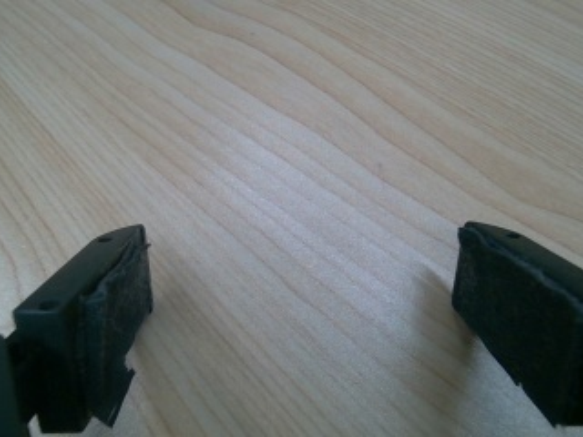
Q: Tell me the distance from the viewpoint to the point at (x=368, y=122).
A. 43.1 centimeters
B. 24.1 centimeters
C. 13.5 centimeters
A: C
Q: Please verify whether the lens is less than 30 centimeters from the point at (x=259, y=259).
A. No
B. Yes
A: B
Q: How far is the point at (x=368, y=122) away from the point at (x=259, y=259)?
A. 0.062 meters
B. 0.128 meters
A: A
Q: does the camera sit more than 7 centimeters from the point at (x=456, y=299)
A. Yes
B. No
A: A
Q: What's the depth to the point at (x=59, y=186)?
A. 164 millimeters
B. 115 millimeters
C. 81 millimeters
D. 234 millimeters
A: B
